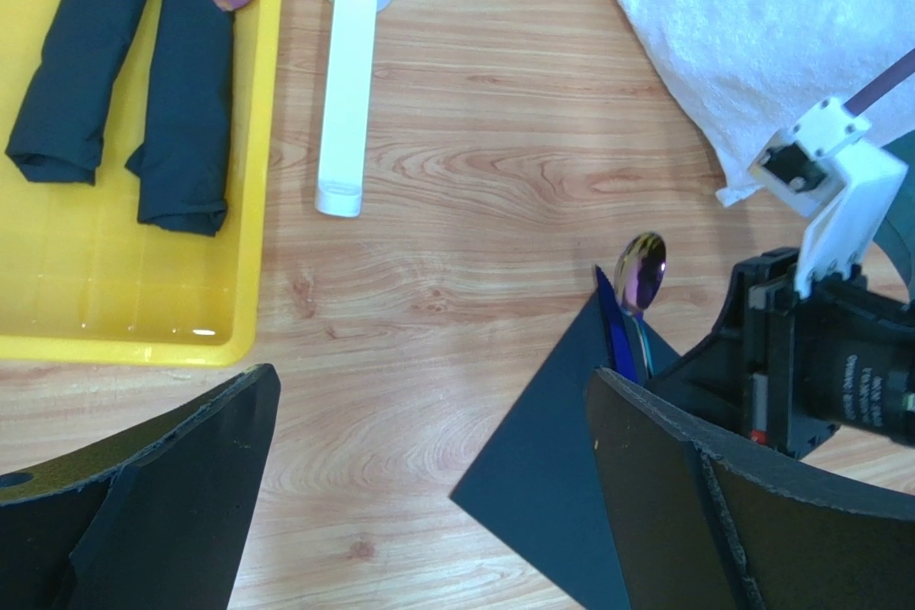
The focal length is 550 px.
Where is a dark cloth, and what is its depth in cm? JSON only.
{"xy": [179, 159], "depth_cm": 32.2}
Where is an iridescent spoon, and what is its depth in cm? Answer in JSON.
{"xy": [642, 261], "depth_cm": 35.2}
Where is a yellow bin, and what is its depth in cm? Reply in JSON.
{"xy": [32, 278], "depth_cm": 31.9}
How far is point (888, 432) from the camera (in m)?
0.225
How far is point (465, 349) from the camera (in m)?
0.390
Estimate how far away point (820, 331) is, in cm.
24.2
